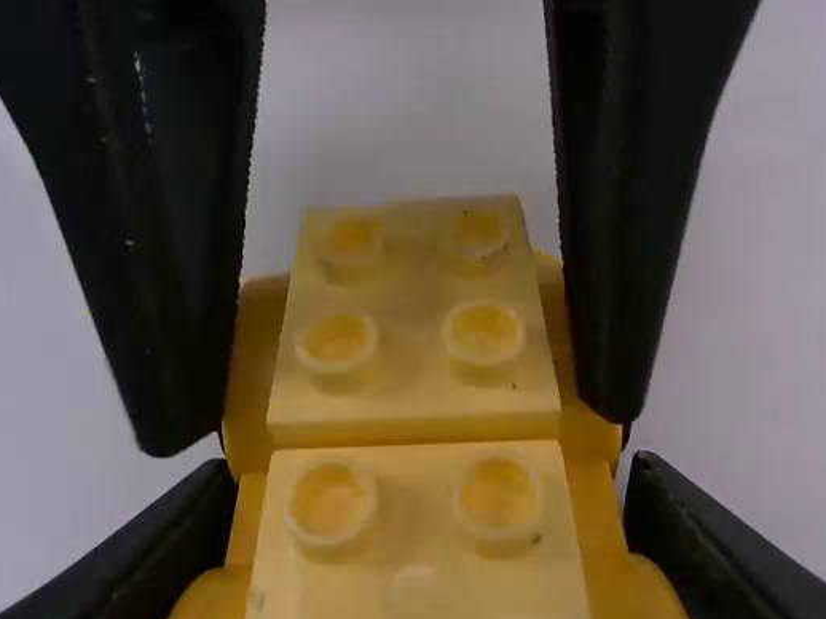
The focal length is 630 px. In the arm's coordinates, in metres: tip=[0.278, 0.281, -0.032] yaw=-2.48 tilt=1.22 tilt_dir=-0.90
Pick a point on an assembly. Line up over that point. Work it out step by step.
Assembly: pixel (412, 335)
Going straight down, the gripper lands at: (430, 492)
Gap right in the image ≈ 0.000 m
Gap up in the image ≈ 0.003 m
Image right, in the arm's axes = (cos(yaw), sin(yaw)) = (cos(-2.48), sin(-2.48)) = (-0.789, -0.614)
Image up, in the arm's axes = (-sin(yaw), cos(yaw)) = (0.614, -0.789)
Move = gap right × image right + gap up × image up = 0.000 × (-0.789, -0.614) + 0.003 × (0.614, -0.789) = (0.002, -0.002) m
New position = tip + move = (0.278, 0.281) + (0.002, -0.002) = (0.280, 0.279) m
Length of the move = √(0.002² + (-0.002)²) = 0.003 m
Lined up before moving (within 0.02 m)? 0.003 < 0.02, so yes
